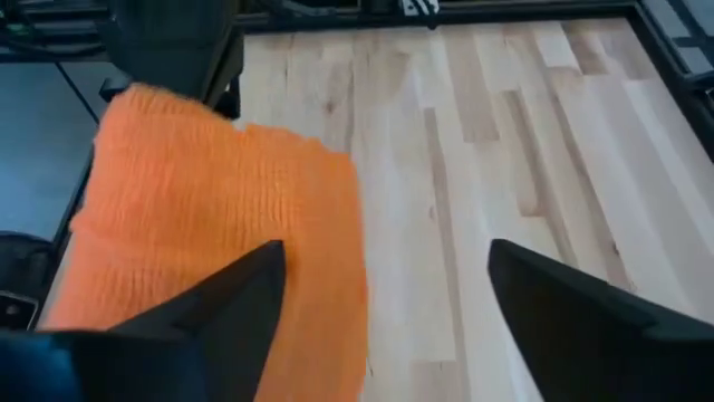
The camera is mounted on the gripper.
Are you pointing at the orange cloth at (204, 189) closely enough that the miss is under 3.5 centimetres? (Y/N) N
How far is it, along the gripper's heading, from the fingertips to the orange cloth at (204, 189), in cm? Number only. 0.8
